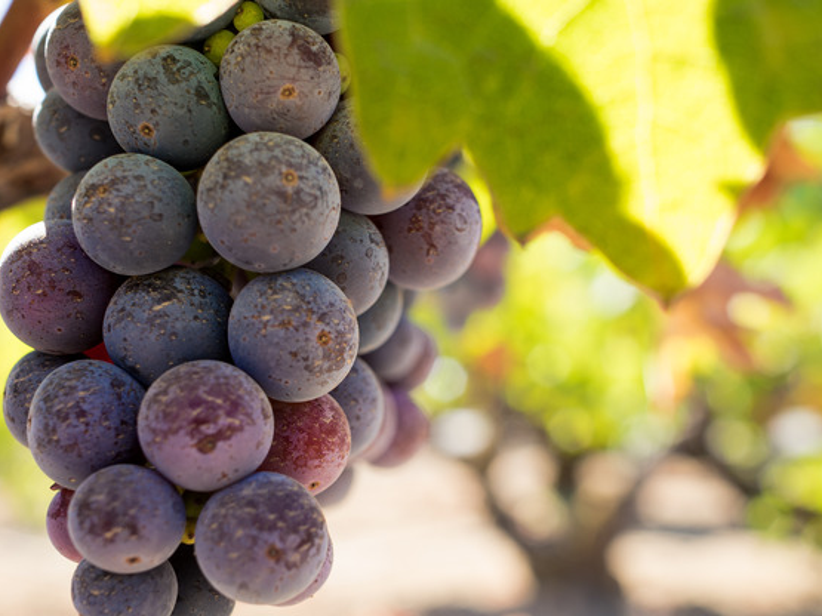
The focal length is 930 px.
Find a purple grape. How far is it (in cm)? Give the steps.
Location: (268, 202)
Endpoints: (203, 173), (333, 231)
Apparent size = sqrt((333 - 203)^2 + (231 - 173)^2) = 142 px
Real size: about 1.5 cm
Distance from the camera = focal length * real size / apparent size = 930 * 1.5 / 142 = 9.8 cm
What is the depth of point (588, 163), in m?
0.101
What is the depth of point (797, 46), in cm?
9.7
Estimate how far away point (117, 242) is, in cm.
10.4
